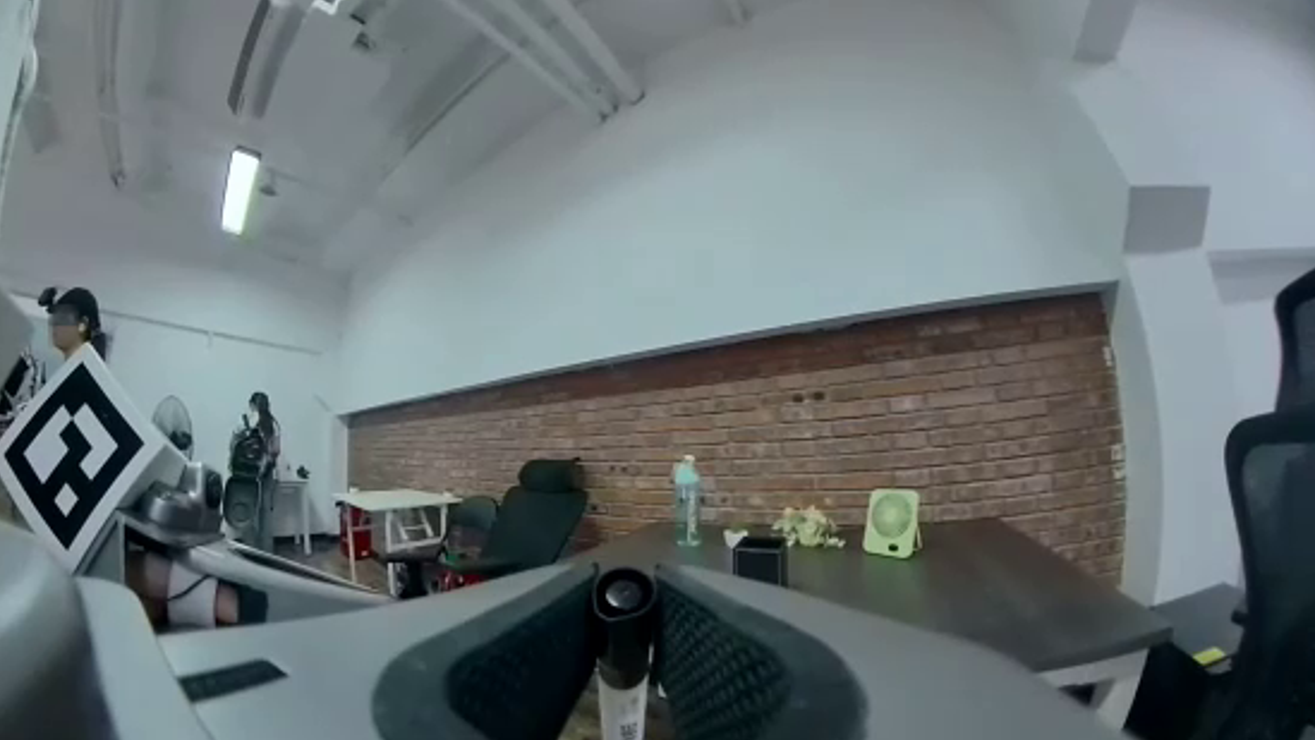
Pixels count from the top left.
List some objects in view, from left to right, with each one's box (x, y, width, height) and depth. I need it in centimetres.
1. white table: [335, 489, 122, 91]; 187.5 cm
2. black office chair: [381, 460, 206, 136]; 146.9 cm
3. clear plastic bottle: [673, 455, 29, 91]; 109.0 cm
4. black box: [731, 536, 57, 51]; 59.5 cm
5. standing fan: [862, 489, 60, 69]; 76.7 cm

